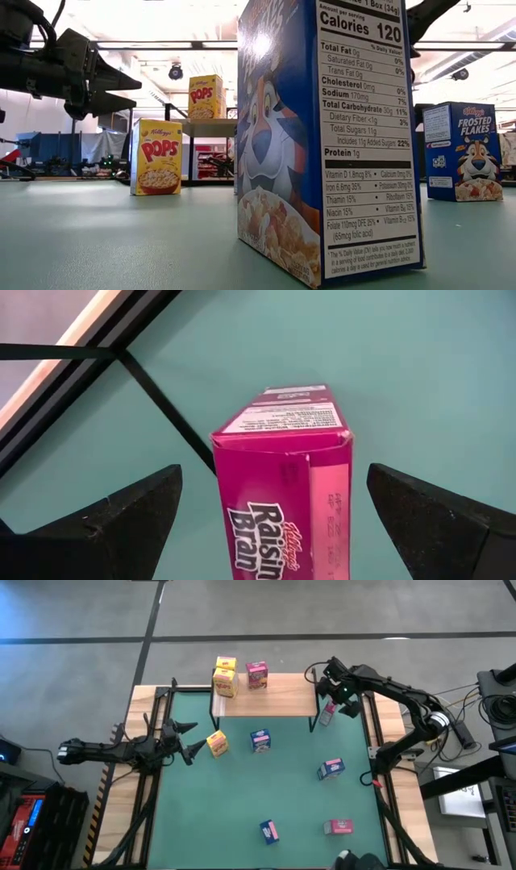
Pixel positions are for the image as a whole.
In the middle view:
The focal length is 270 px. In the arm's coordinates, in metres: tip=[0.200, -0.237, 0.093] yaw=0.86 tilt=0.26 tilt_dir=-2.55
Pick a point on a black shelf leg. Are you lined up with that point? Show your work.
Black shelf leg: at (161, 402)
Going straight down, the gripper lands at: (311, 420)
Offset right in the picture ≈ -0.126 m
Offset up in the picture ≈ 0.008 m
Picture right, in the arm's axes = (cos(yaw), sin(yaw)) = (cos(0.86), sin(0.86)) = (0.652, 0.758)
Picture up, in the arm's axes = (-sin(yaw), cos(yaw)) = (-0.758, 0.652)
Move = offset right × picture right + offset up × picture up = -0.126 × (0.652, 0.758) + 0.008 × (-0.758, 0.652) = (-0.088, -0.090) m
Goal = tip + move = (0.200, -0.237) + (-0.088, -0.090) = (0.112, -0.327) m
Distance to move = √((-0.088)² + (-0.090)²) = 0.126 m
Lined up (within 0.02 m)? 0.126 ≥ 0.02, so no
